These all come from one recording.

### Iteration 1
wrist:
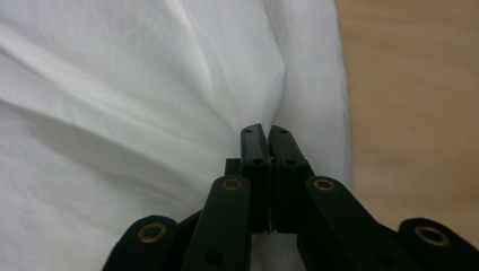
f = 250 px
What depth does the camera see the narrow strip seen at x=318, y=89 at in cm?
12.5
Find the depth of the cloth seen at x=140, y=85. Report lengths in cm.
14.8
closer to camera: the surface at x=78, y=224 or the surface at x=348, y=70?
surface at x=78, y=224

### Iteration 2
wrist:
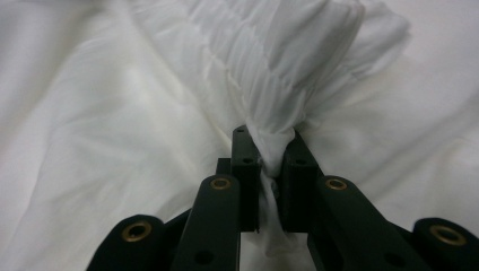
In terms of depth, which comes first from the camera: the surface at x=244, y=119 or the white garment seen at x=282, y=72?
white garment seen at x=282, y=72
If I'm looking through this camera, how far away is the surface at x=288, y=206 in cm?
7.7
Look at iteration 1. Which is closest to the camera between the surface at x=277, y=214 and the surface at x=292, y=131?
surface at x=277, y=214
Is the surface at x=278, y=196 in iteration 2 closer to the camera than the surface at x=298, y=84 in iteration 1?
Yes.
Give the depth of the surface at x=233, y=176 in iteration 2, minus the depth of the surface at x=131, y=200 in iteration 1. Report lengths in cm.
-3.4
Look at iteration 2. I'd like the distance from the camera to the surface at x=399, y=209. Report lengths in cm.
11.9
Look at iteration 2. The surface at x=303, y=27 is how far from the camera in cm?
8.4
